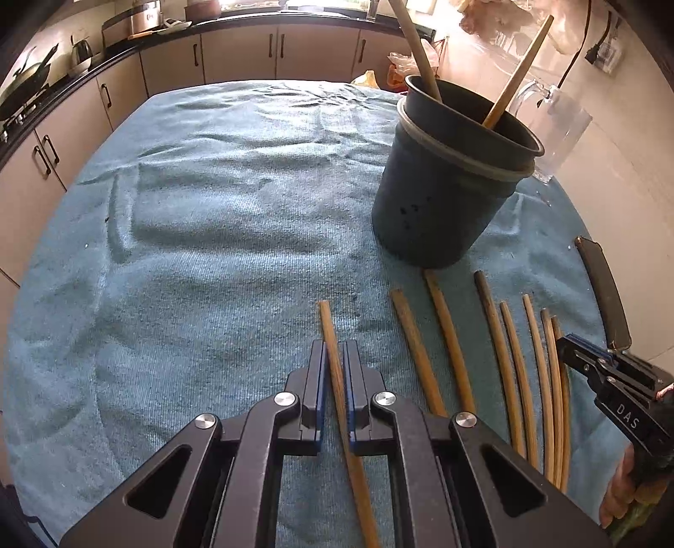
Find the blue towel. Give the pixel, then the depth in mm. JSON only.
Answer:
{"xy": [189, 252], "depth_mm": 144}

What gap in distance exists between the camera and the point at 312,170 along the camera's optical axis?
0.640 feet

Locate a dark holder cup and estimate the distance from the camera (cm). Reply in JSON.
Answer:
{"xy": [446, 185], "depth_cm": 10.8}

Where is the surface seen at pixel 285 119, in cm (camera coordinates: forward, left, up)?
(23.4, 5.3, 17.2)

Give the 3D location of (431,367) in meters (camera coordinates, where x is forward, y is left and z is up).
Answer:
(0.133, -0.054, -0.049)

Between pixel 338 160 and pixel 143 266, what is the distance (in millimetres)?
174

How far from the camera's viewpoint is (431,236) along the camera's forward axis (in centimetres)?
13.8

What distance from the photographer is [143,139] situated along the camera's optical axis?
19.9cm

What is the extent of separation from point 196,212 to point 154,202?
0.044 meters

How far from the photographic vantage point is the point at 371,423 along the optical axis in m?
0.071

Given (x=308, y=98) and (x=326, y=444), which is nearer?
(x=326, y=444)

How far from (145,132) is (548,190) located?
55.5cm

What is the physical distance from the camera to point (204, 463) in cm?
4.7

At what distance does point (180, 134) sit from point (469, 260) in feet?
0.987

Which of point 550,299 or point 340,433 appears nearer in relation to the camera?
point 340,433

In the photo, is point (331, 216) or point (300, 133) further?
point (300, 133)

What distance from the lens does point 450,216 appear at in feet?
0.402

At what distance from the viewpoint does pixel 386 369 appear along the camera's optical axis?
0.130 metres

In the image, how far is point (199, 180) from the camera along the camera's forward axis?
175 mm
